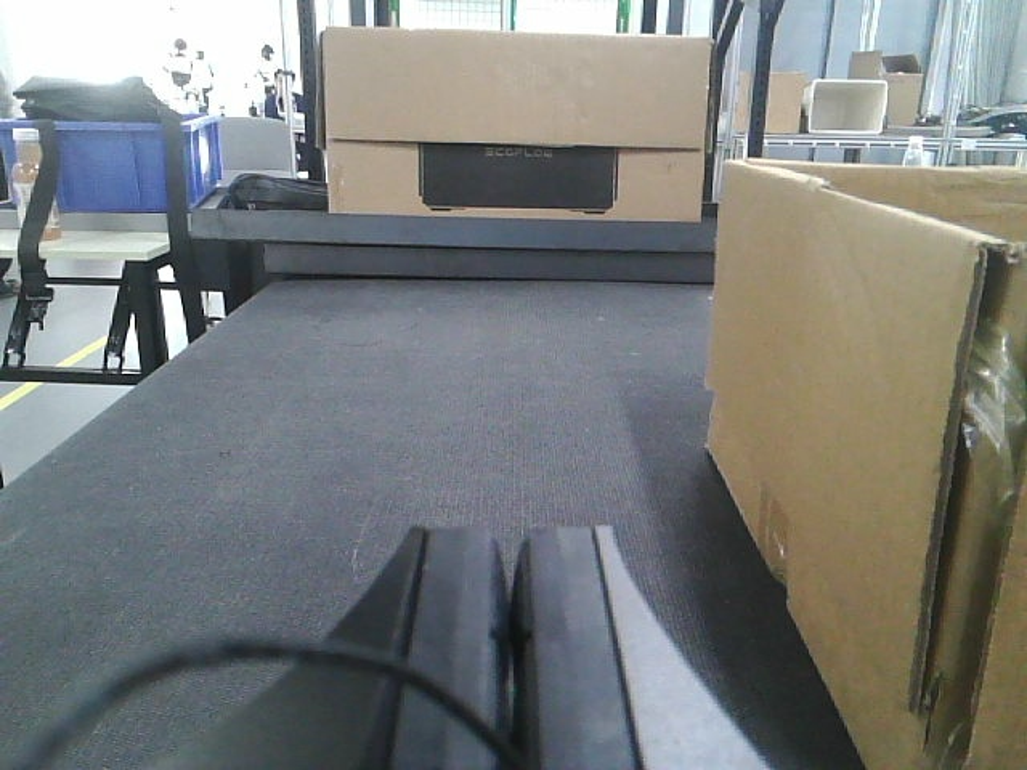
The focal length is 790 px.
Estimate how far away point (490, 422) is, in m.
0.576
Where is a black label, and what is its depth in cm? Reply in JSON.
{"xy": [519, 180], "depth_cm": 96.5}
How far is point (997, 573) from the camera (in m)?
0.213
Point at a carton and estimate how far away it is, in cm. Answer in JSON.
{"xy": [851, 466], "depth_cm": 28.9}
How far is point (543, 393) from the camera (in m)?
0.634
